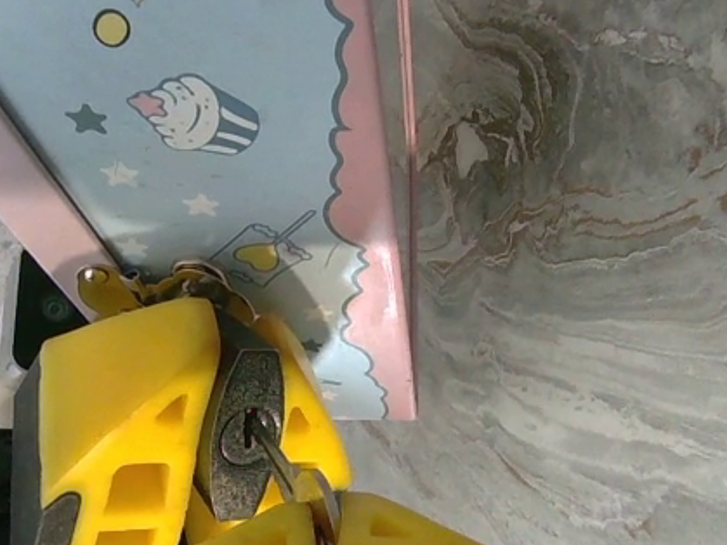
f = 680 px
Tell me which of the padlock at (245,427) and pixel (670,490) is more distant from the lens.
Pixel (670,490).
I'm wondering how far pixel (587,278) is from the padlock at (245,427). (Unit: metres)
About 0.106m.
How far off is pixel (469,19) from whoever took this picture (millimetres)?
About 222mm.
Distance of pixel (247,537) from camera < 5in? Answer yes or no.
Yes.
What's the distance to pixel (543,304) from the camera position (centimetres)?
About 20.6cm.
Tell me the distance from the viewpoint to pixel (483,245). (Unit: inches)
About 9.3in.
